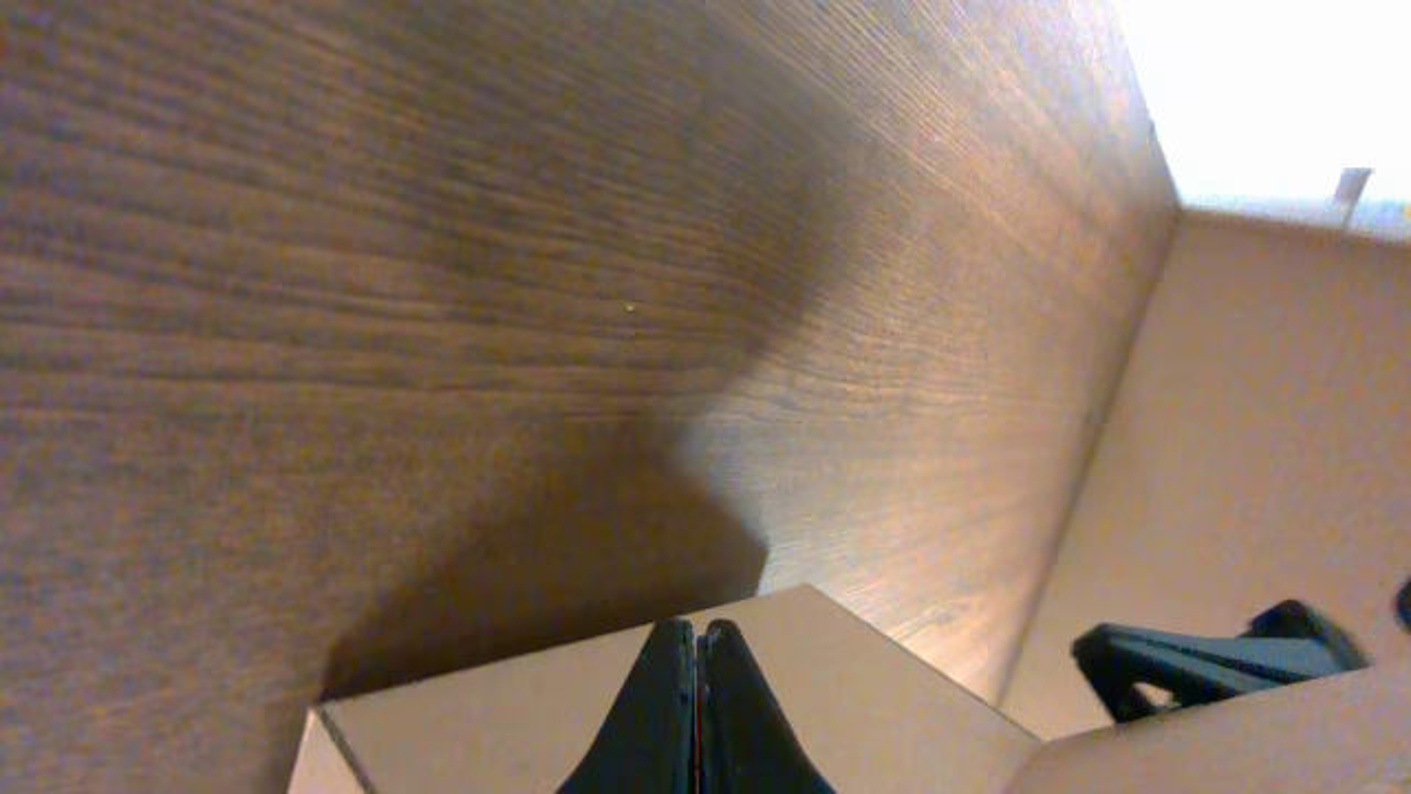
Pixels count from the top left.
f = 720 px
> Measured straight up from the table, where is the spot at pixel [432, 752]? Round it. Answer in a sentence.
Its height is 3 centimetres.
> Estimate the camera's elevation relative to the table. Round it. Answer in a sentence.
It's 13 centimetres up.
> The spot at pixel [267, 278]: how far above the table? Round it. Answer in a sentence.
Its height is 0 centimetres.
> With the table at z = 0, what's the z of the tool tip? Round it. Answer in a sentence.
I'd estimate 9 centimetres.
